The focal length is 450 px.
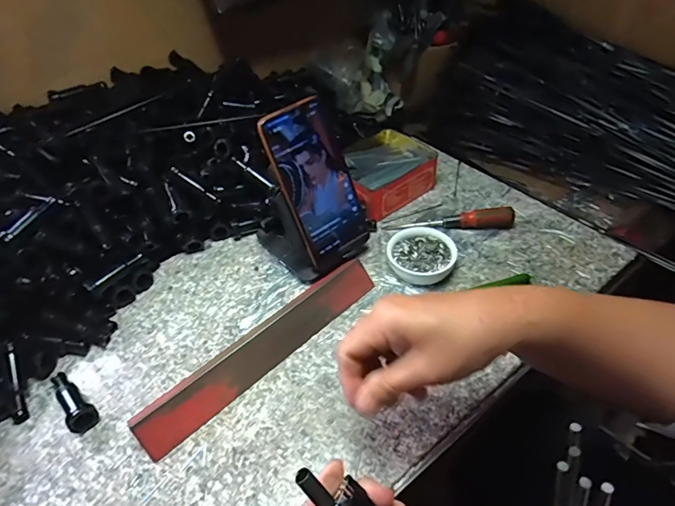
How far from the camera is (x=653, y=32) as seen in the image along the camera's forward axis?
0.728 meters

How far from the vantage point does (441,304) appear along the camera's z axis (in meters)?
0.287

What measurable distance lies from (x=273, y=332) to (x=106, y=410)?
0.161 m

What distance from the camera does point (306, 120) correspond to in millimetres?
441

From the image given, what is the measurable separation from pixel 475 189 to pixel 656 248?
249 mm

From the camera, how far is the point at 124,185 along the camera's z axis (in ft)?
1.694

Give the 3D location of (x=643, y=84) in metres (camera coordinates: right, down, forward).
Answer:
(0.412, -0.227, 0.602)

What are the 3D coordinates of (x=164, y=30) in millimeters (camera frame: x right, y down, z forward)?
(-251, -323, 650)

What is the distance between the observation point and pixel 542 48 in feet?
2.205

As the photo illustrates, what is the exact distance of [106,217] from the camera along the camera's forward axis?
501 mm

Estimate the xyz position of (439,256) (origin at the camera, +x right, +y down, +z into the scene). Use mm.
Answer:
(111, 4, 488)

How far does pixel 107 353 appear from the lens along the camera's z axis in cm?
44.4

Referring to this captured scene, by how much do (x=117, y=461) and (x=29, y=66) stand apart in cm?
49.2

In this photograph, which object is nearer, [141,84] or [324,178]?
[324,178]

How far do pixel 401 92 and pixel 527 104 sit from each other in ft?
0.742

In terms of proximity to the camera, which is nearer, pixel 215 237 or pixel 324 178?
pixel 324 178

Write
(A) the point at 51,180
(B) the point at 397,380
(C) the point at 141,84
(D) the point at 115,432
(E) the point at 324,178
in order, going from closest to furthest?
(B) the point at 397,380 → (D) the point at 115,432 → (E) the point at 324,178 → (A) the point at 51,180 → (C) the point at 141,84

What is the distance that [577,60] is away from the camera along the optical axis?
65.3 centimetres

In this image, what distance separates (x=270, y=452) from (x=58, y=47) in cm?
55.5

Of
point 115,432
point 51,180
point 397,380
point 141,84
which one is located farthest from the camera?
point 141,84

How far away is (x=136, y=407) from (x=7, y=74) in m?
0.448

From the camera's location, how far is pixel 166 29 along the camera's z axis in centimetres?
65.0

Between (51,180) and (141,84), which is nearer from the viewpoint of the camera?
(51,180)
